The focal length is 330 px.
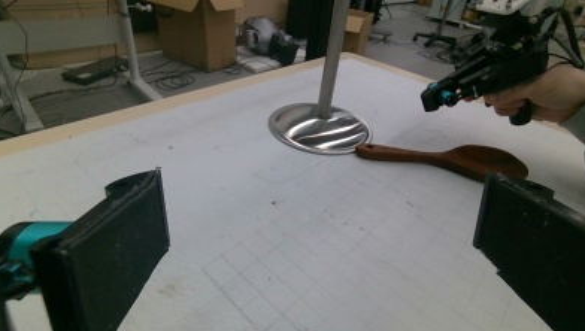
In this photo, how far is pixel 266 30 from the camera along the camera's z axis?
8.399ft

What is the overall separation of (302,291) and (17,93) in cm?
201.2

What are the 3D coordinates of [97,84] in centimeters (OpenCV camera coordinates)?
(-122.1, -51.0, 200.4)

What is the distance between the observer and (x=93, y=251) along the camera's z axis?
0.057 m

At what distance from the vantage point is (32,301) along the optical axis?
224 mm

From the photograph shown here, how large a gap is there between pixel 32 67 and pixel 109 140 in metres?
2.300

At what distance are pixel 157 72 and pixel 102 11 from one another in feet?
1.551

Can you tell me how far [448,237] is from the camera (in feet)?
1.040

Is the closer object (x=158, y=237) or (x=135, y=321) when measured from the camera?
(x=158, y=237)

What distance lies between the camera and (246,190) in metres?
0.344

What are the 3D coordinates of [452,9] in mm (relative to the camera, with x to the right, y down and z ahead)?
(1897, -1847, 3843)

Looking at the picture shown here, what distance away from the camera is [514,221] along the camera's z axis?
8.1cm

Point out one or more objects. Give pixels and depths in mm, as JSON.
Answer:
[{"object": "stand", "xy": [318, 128], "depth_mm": 458}, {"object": "spoon", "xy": [449, 157], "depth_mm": 417}]

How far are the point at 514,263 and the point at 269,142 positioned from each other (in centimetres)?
36.1

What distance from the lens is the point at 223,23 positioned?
2.201m

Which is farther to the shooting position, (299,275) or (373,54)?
(373,54)

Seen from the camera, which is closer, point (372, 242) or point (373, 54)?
point (372, 242)

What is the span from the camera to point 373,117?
52.4cm
